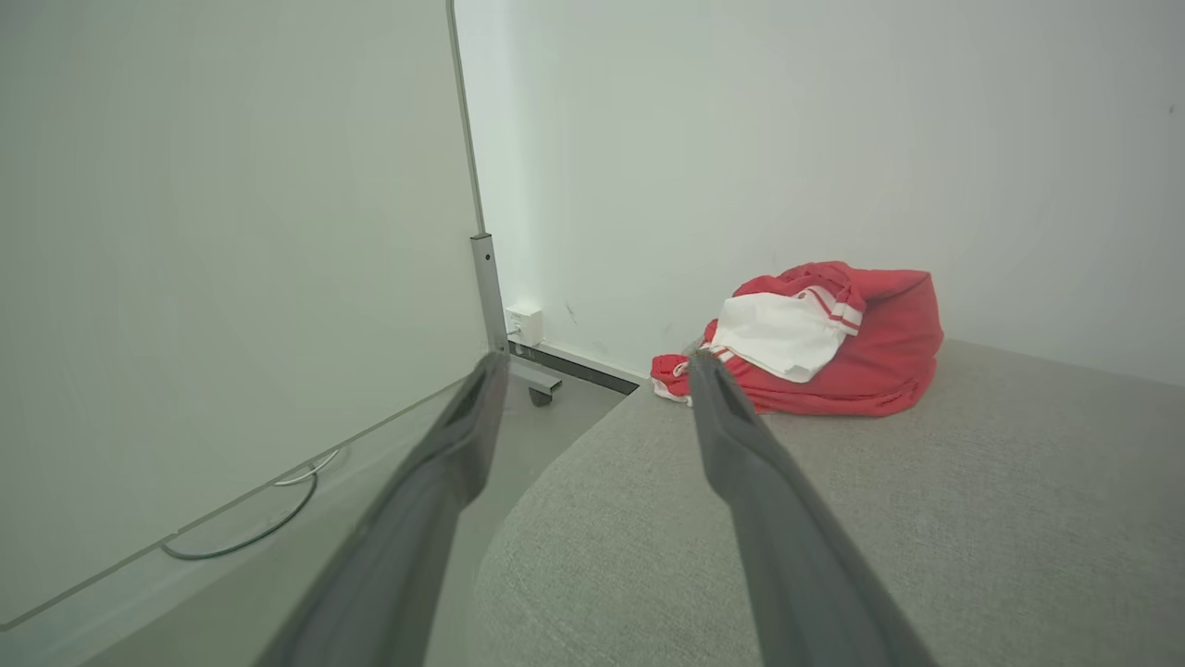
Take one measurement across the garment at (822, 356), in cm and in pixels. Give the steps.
Real size ~ 12.3 cm
Edges: (821, 413), (824, 262)
Size in the image = sqrt((824 - 821)**2 + (413 - 262)**2) = 151 px
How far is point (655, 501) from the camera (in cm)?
31.6
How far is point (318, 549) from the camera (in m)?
0.72
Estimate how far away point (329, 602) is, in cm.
5.5
